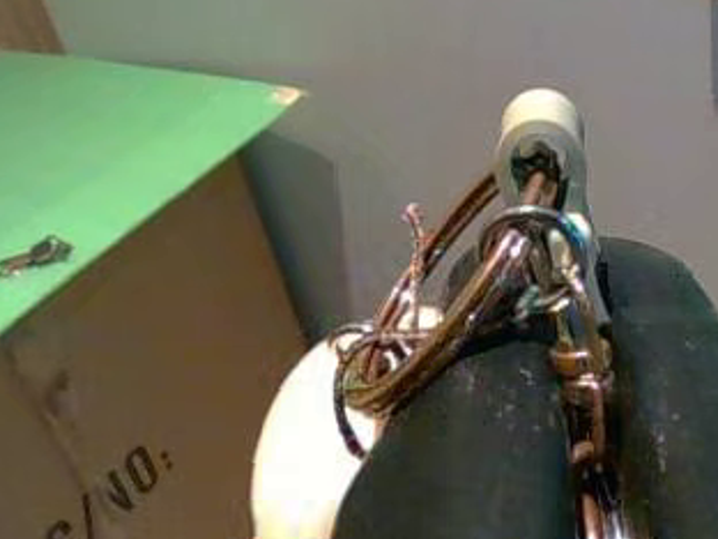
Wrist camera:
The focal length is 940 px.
camera depth of the keys near column 495, row 289: 7 cm
dist the spot at column 426, row 342 to the spot at column 663, row 277: 2 cm
depth reading for the spot at column 339, row 148: 84 cm
camera-to-spot at column 224, row 284 distance: 86 cm
the spot at column 270, row 217 z-depth: 94 cm
the spot at column 606, row 302–the spot at column 419, row 266 distance: 2 cm
sensor-to-spot at column 426, row 342 distance: 7 cm
the spot at column 419, row 266 depth value: 9 cm
